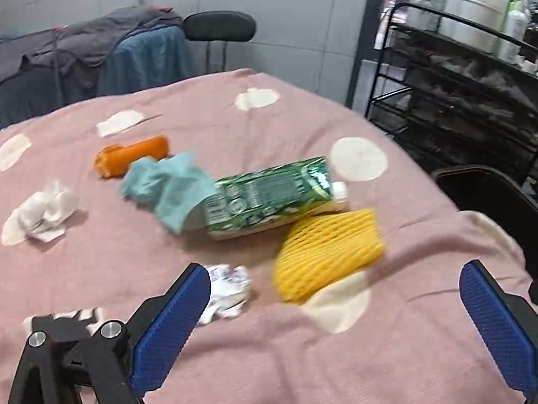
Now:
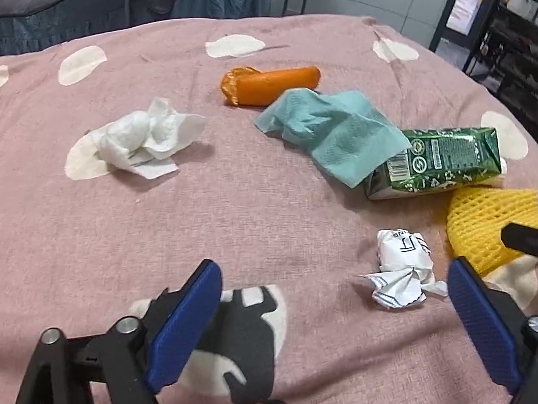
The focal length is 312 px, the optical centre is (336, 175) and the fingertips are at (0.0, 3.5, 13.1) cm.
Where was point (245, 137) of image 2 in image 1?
[111, 203]
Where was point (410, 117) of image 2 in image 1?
[253, 162]
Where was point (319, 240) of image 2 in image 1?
[149, 276]
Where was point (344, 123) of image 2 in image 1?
[169, 182]
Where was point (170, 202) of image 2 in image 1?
[58, 256]
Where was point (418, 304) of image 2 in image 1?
[202, 325]
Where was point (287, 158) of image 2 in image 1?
[138, 216]
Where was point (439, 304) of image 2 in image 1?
[223, 325]
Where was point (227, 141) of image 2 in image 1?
[99, 207]
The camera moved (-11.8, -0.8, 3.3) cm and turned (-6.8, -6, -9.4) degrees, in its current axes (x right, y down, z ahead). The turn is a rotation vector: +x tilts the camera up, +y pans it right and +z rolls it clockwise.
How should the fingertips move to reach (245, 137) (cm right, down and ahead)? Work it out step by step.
Match in image 1: (111, 203)
Lens distortion: too large to triangulate
Depth by eye ~ 22.1 cm
Right of the camera ~ -6.7 cm
Down from the camera ~ -2.8 cm
From the fingertips = (right, down, depth) - fingertips = (-6.7, -2.8, 22.1) - (0.0, 3.5, 13.1) = (-6.7, -6.3, 9.0) cm
Would the fingertips close on that exact spot? no
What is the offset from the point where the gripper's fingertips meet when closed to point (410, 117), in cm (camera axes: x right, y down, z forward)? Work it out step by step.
Match in image 1: (253, 162)
Lens distortion: small
Without the rotation = (253, 162) rotated by (6.8, 6, 9.4) degrees = (292, 115)
Shift in x = 292 - 410 = -118 px
Pixels from centre = 292 - 336 = -44 px
Depth = (focal length * move right - pixels from centre * move ahead) / shift = (312 * (-11.8) - (-44) * 3.3) / (-118) = (-3681.6 - (-145.2)) / (-118) = -3536.4 / (-118) = 30.0 cm
Right of the camera ~ 7.4 cm
Down from the camera ~ -5.8 cm
From the fingertips = (right, down, depth) - fingertips = (7.4, -5.8, 30.0) - (0.0, 3.5, 13.1) = (7.4, -9.3, 16.9) cm
Would the fingertips close on that exact spot? no
